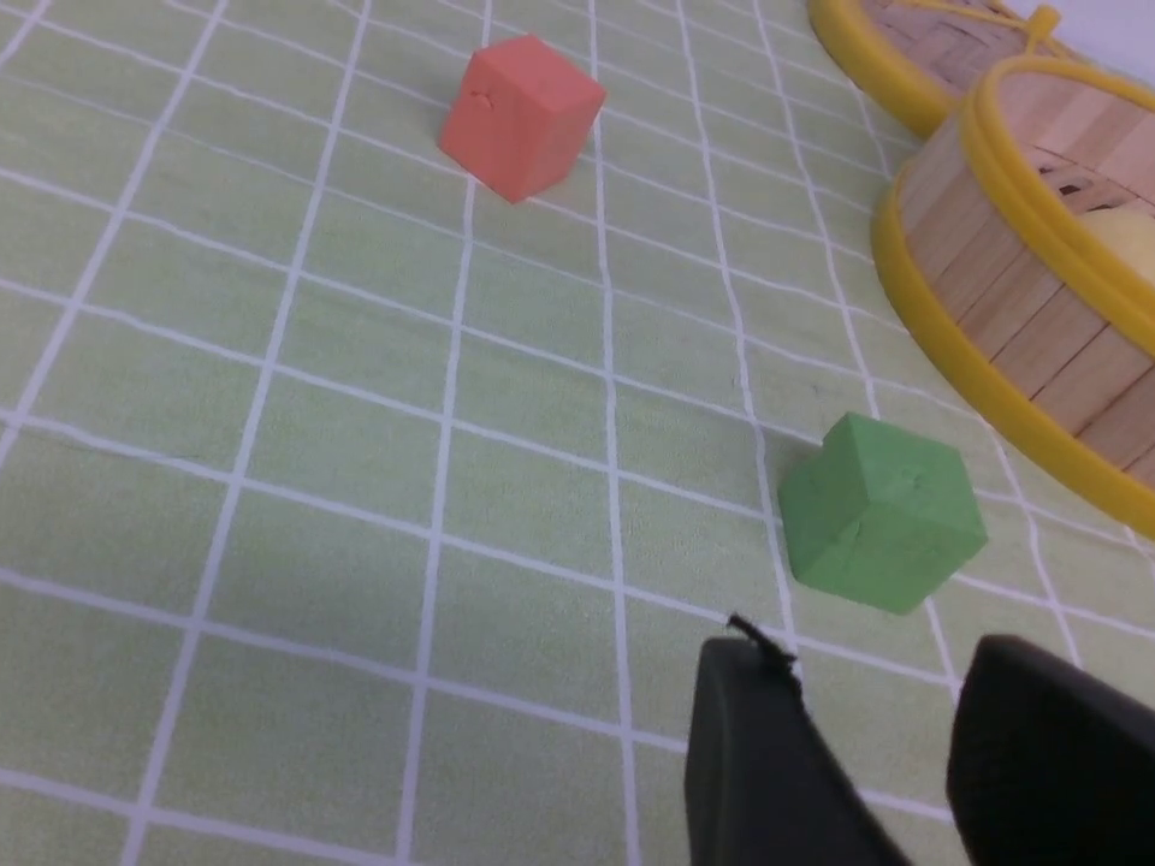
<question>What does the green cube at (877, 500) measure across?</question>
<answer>Approximately 5.3 centimeters</answer>
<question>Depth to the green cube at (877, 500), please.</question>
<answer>Approximately 27.0 centimeters</answer>
